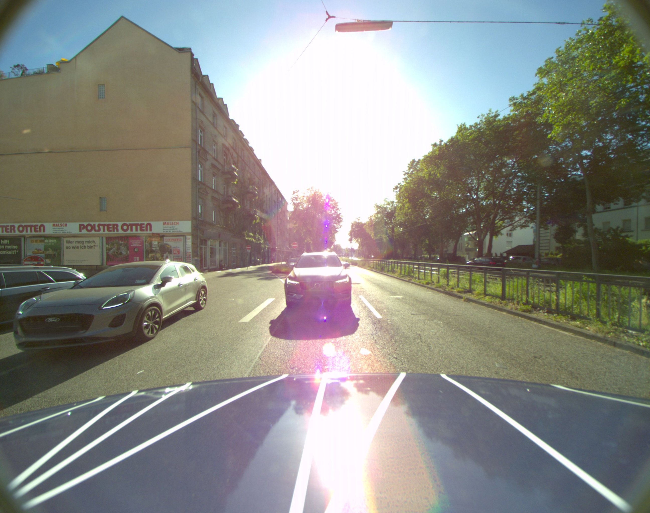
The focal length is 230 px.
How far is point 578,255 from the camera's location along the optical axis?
20526 mm

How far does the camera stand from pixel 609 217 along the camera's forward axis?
109 feet

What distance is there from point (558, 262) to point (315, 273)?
32.8 meters

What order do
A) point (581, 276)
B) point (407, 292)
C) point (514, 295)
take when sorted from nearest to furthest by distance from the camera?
point (514, 295) < point (407, 292) < point (581, 276)

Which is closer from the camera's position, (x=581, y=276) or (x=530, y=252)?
(x=581, y=276)

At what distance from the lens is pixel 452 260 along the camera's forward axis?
44855 mm

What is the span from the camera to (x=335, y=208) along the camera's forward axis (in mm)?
61780

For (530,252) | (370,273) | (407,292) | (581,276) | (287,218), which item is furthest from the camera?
(287,218)

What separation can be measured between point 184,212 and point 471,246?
6668 cm

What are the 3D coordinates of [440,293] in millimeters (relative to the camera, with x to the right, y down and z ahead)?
(4286, 1297, 8572)

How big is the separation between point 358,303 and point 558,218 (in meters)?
30.3

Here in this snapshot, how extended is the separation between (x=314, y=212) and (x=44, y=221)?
140ft

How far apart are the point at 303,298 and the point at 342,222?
5788cm

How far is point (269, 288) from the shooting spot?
471 inches

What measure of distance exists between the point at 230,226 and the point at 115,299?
2490cm

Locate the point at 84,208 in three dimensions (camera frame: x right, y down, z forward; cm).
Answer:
(-2195, -459, 2070)

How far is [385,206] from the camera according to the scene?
67.5m

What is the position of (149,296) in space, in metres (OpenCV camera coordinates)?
(-3.58, 0.75, 4.62)

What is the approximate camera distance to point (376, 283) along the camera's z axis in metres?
12.8

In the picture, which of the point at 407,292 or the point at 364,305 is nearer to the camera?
the point at 364,305

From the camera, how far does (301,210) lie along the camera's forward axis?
5931cm

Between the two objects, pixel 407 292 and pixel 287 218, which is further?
pixel 287 218

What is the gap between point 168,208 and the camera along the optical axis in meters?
19.9
